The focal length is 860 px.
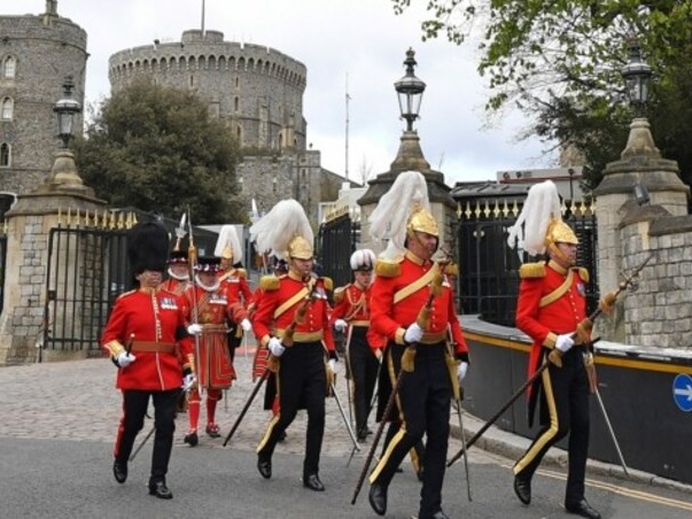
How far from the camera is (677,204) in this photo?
15043 millimetres

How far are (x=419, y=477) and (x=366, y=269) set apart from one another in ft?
9.93

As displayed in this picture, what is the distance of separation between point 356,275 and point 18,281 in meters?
10.8

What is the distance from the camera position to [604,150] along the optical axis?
2277 centimetres

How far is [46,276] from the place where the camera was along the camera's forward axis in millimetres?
17425

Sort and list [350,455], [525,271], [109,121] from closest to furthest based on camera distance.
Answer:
[525,271] < [350,455] < [109,121]

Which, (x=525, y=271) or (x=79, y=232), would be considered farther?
(x=79, y=232)

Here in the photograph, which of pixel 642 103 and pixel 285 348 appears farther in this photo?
pixel 642 103

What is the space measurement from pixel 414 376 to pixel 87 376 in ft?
33.0

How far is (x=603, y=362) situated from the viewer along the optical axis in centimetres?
732

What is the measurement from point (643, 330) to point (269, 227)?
875 centimetres

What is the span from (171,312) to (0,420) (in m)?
4.35

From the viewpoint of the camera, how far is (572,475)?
19.4 ft

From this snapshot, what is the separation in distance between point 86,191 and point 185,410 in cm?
910

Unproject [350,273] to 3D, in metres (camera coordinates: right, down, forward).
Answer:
(0.09, 0.28, 16.61)

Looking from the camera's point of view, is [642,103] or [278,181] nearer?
[642,103]

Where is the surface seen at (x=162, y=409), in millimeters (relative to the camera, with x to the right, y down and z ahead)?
(-1374, 1121, 6446)

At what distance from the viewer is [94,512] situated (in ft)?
18.8

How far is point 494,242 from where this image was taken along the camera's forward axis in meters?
16.5

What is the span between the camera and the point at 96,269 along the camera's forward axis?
60.2ft

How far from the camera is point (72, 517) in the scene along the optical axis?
5.58m

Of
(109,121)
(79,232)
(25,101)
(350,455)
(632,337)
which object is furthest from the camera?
(25,101)

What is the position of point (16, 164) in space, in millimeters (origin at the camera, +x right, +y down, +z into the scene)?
(-24395, -7013, 63573)
